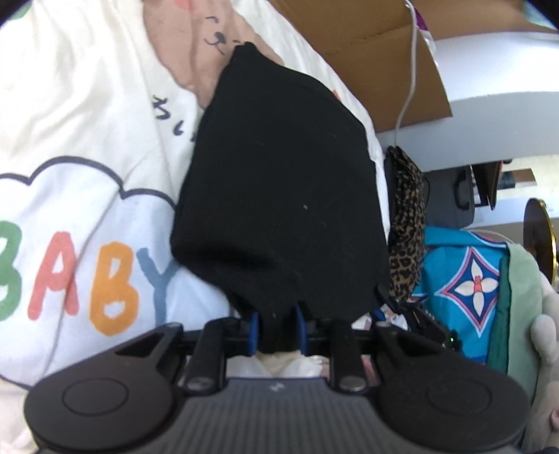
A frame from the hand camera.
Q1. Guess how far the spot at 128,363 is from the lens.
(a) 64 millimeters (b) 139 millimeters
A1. a

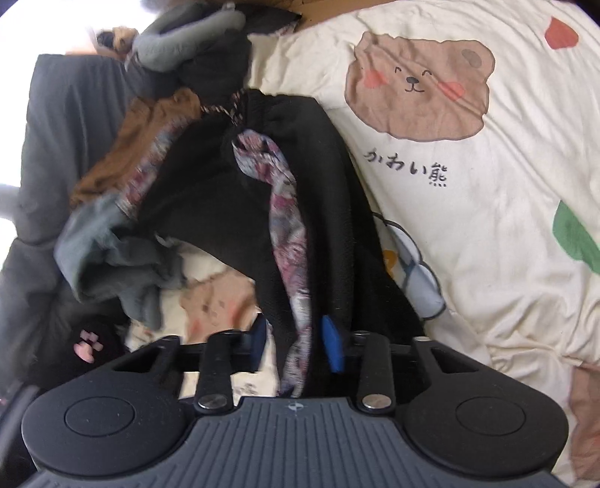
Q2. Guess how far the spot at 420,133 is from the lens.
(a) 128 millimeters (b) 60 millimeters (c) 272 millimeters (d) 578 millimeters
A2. c

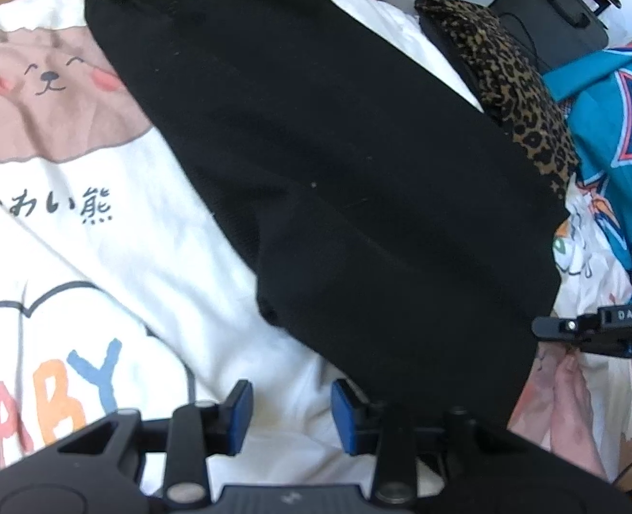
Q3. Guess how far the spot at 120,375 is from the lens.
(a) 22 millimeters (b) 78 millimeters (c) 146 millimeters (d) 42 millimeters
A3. c

